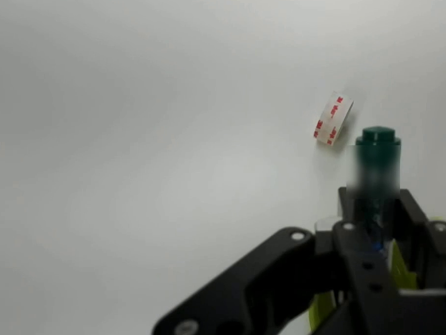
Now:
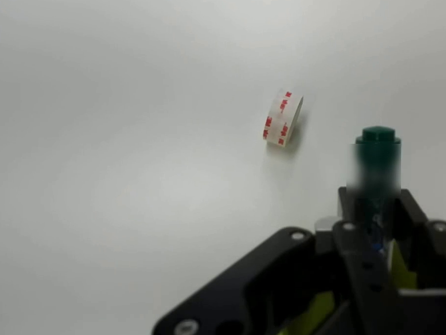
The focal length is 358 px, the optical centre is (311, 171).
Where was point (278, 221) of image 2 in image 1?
[322, 212]
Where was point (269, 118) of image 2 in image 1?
[320, 122]
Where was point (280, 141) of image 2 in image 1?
[329, 141]
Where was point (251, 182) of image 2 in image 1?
[301, 175]
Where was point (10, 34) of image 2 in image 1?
[106, 33]
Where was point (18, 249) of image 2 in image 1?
[115, 217]
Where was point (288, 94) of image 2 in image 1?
[339, 99]
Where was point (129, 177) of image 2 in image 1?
[199, 164]
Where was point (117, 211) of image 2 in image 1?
[190, 193]
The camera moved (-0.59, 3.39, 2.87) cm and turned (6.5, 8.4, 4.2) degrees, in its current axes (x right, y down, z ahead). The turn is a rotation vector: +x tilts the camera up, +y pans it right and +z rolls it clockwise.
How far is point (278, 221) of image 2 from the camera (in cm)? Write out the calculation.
In image 1: (322, 212)
Lens distortion: small
With the camera's turn undone = (322, 212) rotated by (-6.5, -8.4, -4.2) degrees = (274, 255)
Disparity in y = 255 − 221 = 34 px
Pixels from centre = 255 − 171 = 84 px
Depth = (focal length × move down − pixels from centre × move ahead) / disparity = (358 × 3.39 − 84 × 2.87) / 34 = (1213.62 − 241.08) / 34 = 972.54 / 34 = 28.6 cm
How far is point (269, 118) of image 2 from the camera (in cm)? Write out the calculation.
In image 1: (320, 122)
Lens distortion: small
With the camera's turn undone = (320, 122) rotated by (-6.5, -8.4, -4.2) degrees = (265, 164)
Disparity in y = 164 − 118 = 46 px
Pixels from centre = 164 − 171 = -7 px
Depth = (focal length × move down − pixels from centre × move ahead) / disparity = (358 × 3.39 − (-7) × 2.87) / 46 = (1213.62 − (-20.09)) / 46 = 1233.71 / 46 = 26.8 cm
